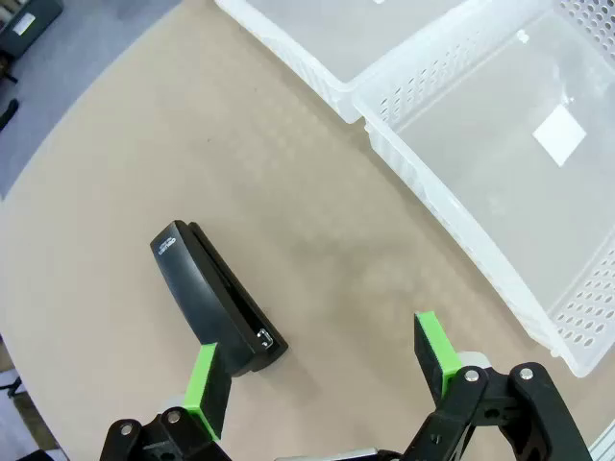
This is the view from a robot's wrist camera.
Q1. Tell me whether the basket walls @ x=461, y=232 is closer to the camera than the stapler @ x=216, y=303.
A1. yes

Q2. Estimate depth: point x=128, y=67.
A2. Point x=128, y=67 sits about 29.6 centimetres away.

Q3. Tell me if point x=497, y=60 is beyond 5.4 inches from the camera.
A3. yes

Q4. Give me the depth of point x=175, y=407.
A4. I'd estimate 9.2 centimetres.

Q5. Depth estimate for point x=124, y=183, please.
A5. Estimated at 27.9 centimetres.

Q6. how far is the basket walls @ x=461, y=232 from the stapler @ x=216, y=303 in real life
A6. Around 14.7 centimetres, point to point.

